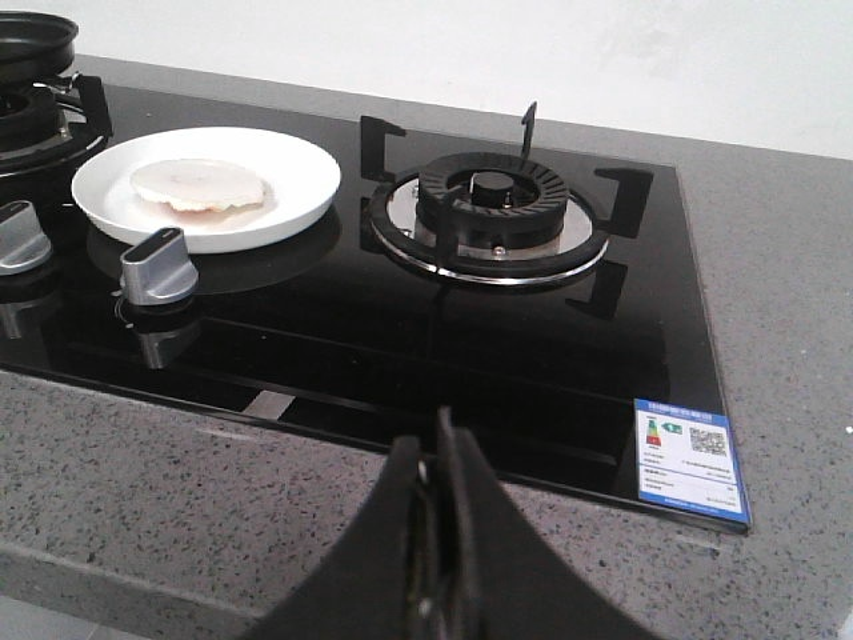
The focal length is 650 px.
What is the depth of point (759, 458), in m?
0.324
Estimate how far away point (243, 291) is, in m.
0.400
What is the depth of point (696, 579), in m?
0.265
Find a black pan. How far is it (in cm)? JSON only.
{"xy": [36, 50], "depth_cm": 50.3}
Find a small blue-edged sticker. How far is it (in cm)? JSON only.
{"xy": [688, 470], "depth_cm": 30.3}
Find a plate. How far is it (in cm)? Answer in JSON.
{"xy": [300, 174], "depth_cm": 51.6}
